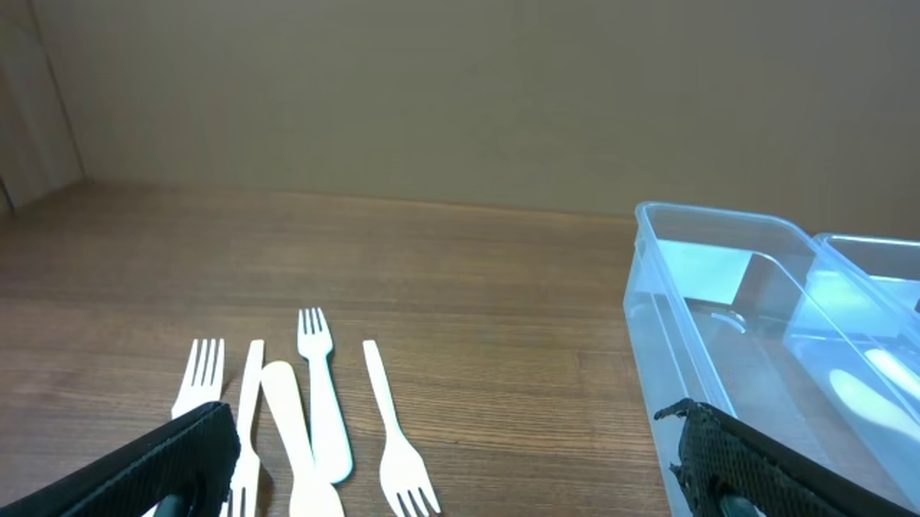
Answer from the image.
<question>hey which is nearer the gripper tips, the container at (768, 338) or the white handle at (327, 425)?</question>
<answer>white handle</answer>
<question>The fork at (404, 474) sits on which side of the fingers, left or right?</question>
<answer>left</answer>
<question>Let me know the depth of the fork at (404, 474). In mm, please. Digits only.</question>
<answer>269</answer>
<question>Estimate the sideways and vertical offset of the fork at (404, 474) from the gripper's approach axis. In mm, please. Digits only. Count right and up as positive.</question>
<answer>[-32, -158]</answer>
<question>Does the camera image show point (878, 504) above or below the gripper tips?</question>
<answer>below</answer>
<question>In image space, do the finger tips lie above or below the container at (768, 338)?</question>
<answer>below</answer>
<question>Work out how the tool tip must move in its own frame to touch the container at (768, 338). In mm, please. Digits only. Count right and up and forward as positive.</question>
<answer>[271, -169, 266]</answer>
